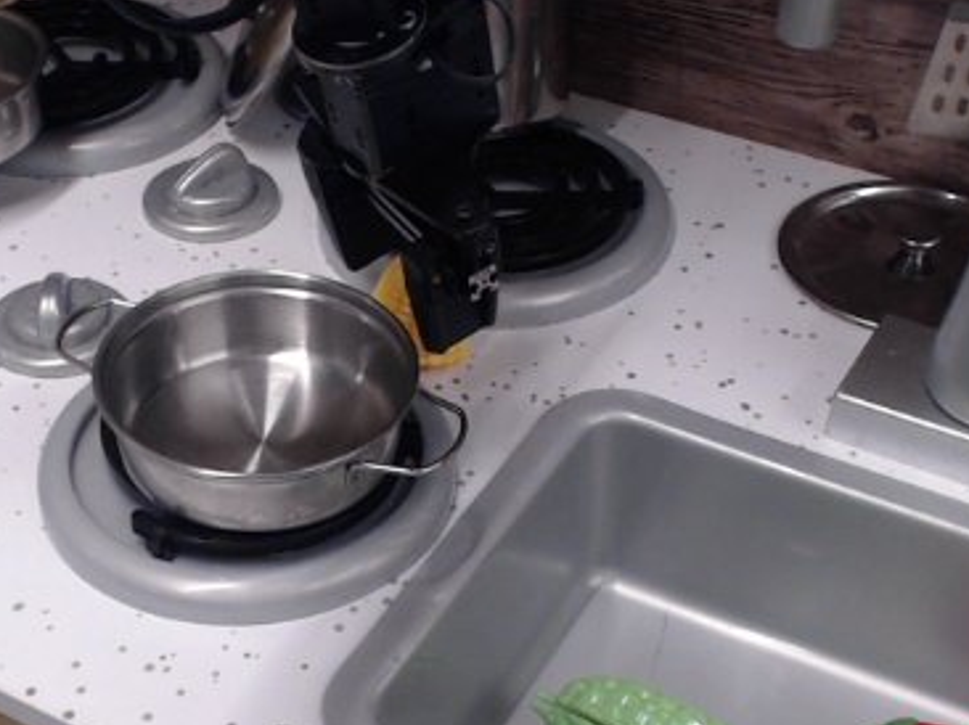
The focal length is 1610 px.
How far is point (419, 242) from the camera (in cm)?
50.1
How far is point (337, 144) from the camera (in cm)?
50.4
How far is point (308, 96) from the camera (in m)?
0.52
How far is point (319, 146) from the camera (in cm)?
52.9
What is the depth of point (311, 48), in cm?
46.1
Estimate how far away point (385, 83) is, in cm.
46.7
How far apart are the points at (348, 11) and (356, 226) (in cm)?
11.5
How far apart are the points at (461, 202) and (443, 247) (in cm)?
1.5
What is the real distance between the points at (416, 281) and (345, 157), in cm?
4.5
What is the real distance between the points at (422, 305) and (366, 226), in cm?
6.7
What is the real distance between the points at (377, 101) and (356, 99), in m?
0.007
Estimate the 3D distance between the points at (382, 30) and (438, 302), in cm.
8.7
